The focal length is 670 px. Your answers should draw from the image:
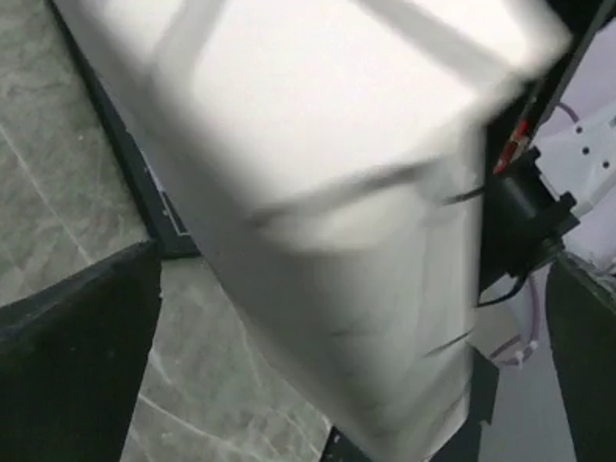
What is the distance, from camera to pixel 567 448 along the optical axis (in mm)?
578

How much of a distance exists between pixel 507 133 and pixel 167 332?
0.280 meters

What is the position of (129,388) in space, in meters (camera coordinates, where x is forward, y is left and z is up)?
(0.138, 0.034, -0.030)

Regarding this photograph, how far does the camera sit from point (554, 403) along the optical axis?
1.987 feet

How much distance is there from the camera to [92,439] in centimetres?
12.2

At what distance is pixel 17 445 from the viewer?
0.321 feet

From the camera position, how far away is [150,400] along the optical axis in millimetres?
390

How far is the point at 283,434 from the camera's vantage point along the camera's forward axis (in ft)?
1.398

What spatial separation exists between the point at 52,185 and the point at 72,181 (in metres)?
0.014

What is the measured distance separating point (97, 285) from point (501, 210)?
1.450 ft

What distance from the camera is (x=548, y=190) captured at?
51.5 centimetres

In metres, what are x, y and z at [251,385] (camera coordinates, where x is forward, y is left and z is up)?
(0.435, 0.034, -0.096)

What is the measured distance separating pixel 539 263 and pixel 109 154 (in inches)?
13.35

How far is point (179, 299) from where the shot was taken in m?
0.444

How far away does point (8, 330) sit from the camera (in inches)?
3.95

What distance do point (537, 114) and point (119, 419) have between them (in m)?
0.145

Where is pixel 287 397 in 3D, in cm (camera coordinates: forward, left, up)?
(44.5, 1.2, -10.7)

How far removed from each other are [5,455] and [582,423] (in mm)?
93
